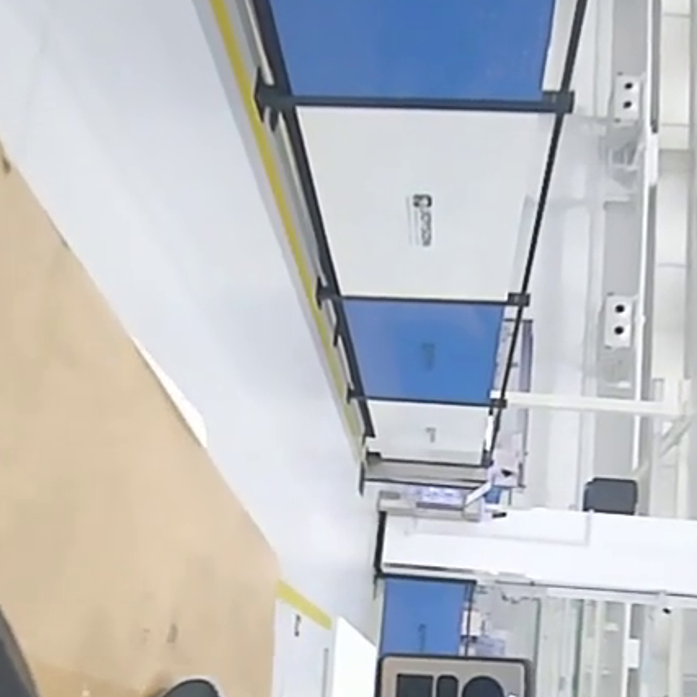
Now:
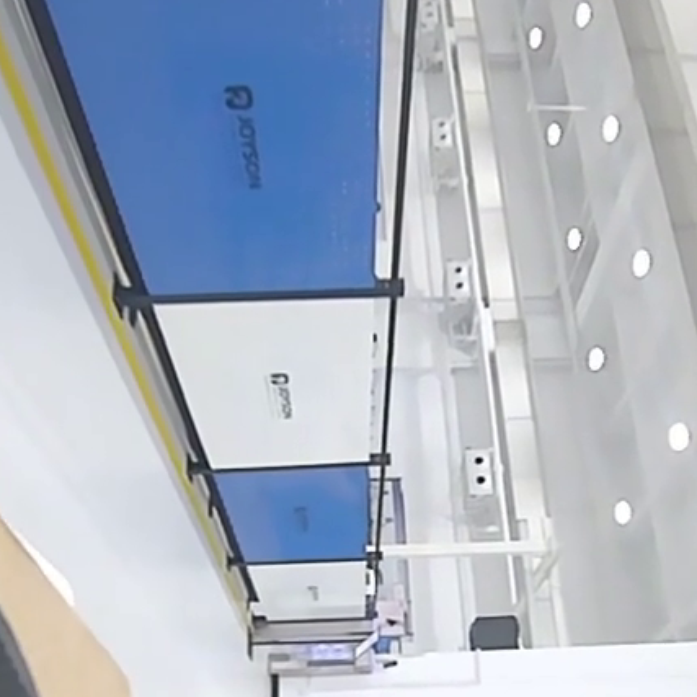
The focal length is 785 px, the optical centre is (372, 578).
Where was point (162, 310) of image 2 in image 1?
[305, 114]
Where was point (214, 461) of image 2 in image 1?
[344, 286]
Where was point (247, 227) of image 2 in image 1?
[404, 20]
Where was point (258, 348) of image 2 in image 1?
[403, 164]
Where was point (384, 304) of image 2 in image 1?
[548, 122]
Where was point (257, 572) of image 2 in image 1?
[376, 407]
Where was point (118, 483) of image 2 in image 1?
[244, 304]
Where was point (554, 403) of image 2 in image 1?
out of view
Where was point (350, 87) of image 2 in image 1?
out of view
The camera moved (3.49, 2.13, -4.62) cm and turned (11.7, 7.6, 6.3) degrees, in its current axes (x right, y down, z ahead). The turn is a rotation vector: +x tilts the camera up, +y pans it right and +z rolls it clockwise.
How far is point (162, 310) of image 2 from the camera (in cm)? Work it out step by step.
Match in image 1: (305, 114)
Lens distortion: too large to triangulate
Depth ≈ 318.9 cm
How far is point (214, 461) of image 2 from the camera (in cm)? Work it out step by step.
Match in image 1: (344, 286)
Lens distortion: small
Corrected for the turn = (344, 286) rotated by (-11.7, -7.6, -6.3) degrees = (220, 465)
Shift in x = 220 - 214 = 6 px, too small to triangulate
Depth ≈ 421.8 cm
